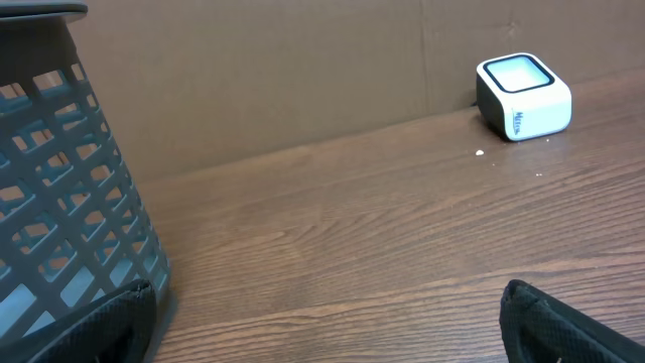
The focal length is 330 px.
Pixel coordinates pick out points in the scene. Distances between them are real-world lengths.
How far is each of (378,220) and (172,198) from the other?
0.38 m

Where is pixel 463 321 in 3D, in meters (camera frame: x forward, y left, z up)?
(0.255, -0.109, -0.109)

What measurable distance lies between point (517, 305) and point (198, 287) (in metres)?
0.35

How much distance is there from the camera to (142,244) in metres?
0.30

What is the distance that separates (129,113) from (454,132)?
584 mm

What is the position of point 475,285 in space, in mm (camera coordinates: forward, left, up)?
(280, -130, -89)

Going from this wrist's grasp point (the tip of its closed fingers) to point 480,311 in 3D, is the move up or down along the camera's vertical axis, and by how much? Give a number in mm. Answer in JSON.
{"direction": "down", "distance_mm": 69}

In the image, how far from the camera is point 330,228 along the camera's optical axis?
15.59 inches

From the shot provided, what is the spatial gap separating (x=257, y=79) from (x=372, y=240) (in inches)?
14.73

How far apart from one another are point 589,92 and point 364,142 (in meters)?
0.38

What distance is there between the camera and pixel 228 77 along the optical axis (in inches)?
22.83

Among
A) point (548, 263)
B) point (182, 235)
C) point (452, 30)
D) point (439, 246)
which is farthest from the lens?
point (452, 30)

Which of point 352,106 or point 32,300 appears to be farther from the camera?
point 352,106

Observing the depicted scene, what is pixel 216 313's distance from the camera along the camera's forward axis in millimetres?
323

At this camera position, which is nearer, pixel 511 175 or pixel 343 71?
pixel 511 175

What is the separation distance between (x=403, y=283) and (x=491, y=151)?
10.23 inches

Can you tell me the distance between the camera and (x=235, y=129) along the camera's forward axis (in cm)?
62.6

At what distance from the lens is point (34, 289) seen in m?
0.18

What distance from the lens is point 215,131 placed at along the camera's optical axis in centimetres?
62.8

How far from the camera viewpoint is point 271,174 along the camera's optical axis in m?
0.56

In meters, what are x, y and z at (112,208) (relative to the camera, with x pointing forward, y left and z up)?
(0.253, 0.165, -0.020)

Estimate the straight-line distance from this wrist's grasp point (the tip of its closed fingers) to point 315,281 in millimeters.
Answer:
242

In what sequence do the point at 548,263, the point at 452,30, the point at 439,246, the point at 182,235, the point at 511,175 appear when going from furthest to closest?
1. the point at 452,30
2. the point at 182,235
3. the point at 511,175
4. the point at 439,246
5. the point at 548,263

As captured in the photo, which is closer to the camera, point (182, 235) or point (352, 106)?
point (182, 235)

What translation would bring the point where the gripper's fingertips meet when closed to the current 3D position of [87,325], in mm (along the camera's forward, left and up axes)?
(-26, 50, 3)

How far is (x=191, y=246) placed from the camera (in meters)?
0.43

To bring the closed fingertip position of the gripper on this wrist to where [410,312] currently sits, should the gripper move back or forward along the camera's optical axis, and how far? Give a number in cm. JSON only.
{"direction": "forward", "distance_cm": 17.8}
